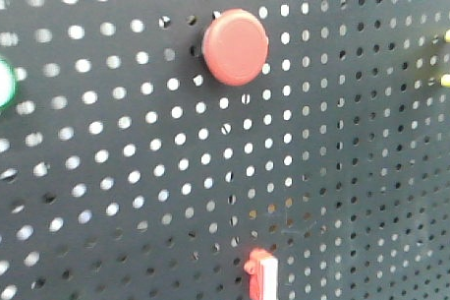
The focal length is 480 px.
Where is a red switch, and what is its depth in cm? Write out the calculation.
Position in the image: (236, 38)
Edge pixels: (214, 20), (258, 74)
Apparent size = sqrt((258 - 214)**2 + (74 - 20)**2) = 70 px
Actual size ~ 3.7 cm
Depth = focal length * actual size / apparent size = 480 * 3.7 / 70 = 25.4 cm
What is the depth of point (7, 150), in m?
0.237
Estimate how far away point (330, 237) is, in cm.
37.1
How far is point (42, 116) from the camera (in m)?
0.240
